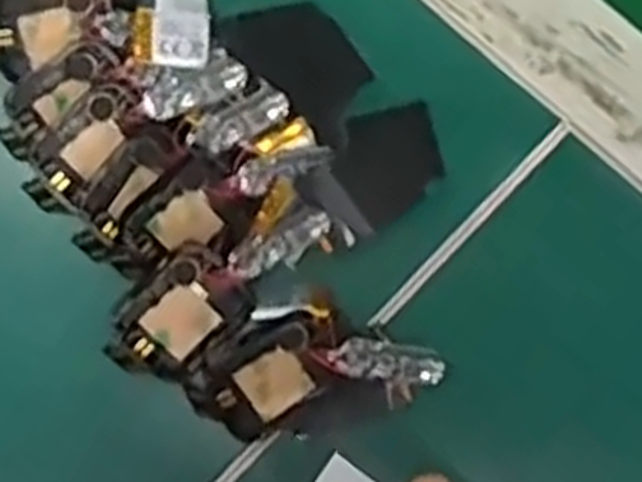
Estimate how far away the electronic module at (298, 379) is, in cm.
34.1
